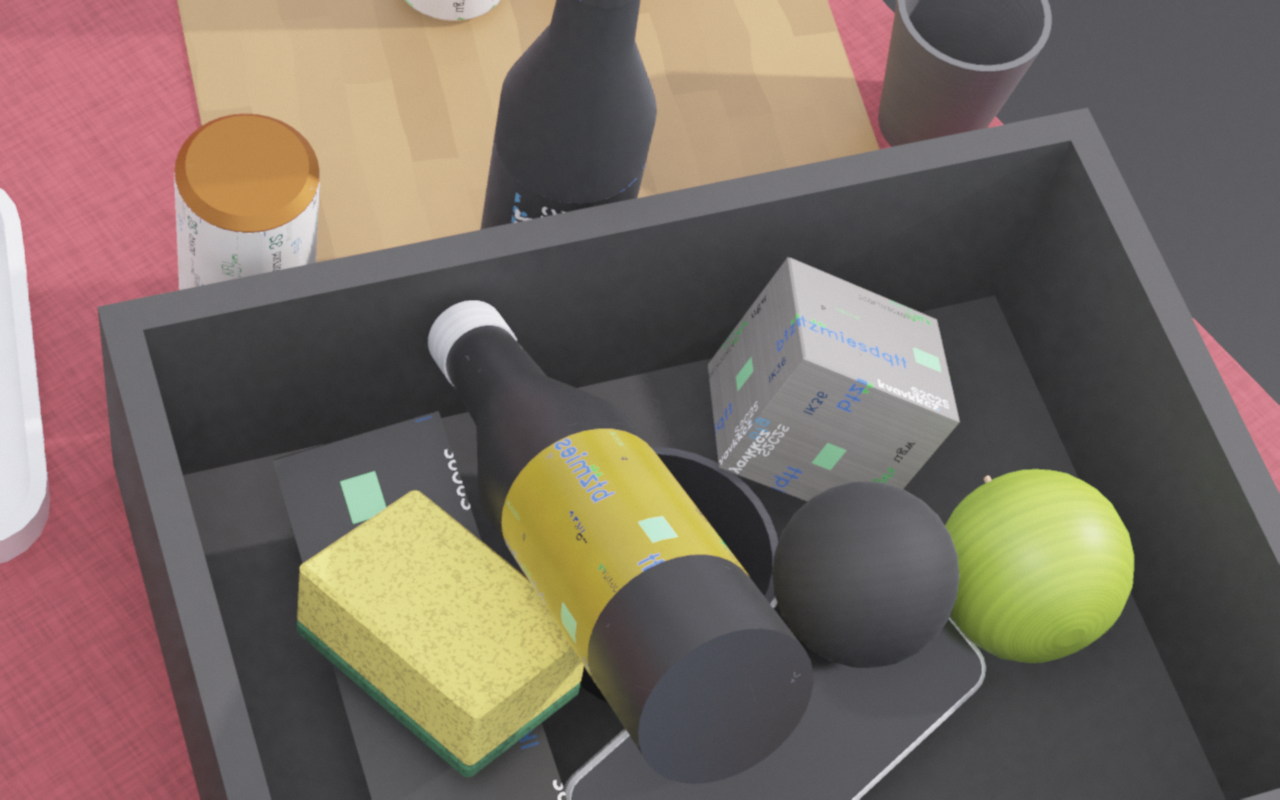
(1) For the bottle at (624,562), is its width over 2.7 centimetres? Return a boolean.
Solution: True
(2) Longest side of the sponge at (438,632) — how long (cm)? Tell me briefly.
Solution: Somewhere around 9.3 centimetres.
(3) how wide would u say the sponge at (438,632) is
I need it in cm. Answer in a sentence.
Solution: It's about 6.4 centimetres across.
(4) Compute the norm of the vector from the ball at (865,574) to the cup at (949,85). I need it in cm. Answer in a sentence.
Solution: I get 28.9 centimetres.
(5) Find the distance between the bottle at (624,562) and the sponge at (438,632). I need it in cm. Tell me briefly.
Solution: Looks like 8.3 centimetres.
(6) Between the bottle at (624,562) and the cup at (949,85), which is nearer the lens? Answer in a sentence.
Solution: The nearer one is the bottle.
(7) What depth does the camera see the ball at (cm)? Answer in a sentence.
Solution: I'd estimate 85.0 centimetres.
